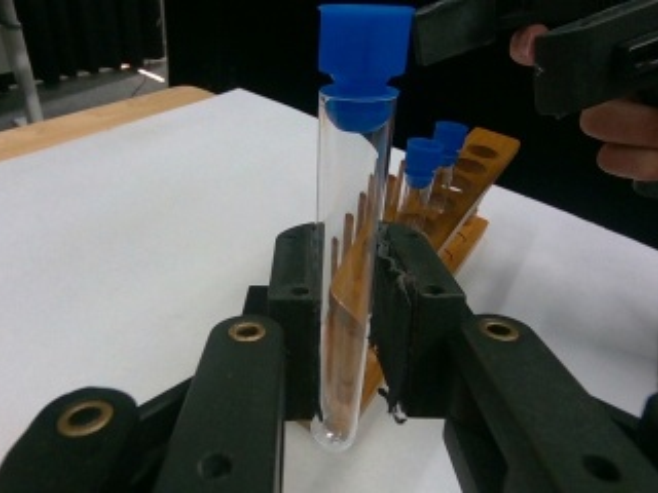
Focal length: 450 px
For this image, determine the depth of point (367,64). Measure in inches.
~2.5 in
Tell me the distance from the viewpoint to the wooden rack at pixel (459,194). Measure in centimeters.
~26.1 cm
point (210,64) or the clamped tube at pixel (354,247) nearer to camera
The clamped tube at pixel (354,247)
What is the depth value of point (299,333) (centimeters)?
~8.3 cm
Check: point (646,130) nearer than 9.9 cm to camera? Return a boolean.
False
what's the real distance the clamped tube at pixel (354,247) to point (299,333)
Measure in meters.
~0.019 m
